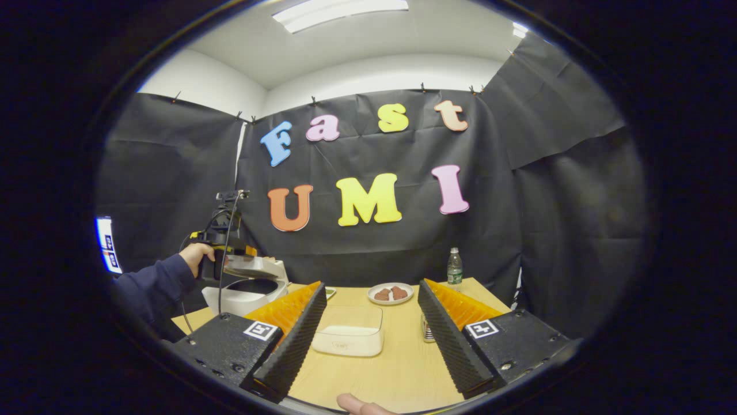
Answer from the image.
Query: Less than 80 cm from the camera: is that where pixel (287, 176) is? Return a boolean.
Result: False
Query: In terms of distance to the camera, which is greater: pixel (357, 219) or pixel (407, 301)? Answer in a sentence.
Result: Pixel (357, 219) is more distant.
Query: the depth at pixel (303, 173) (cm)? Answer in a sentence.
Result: Pixel (303, 173) sits about 106.5 cm away.
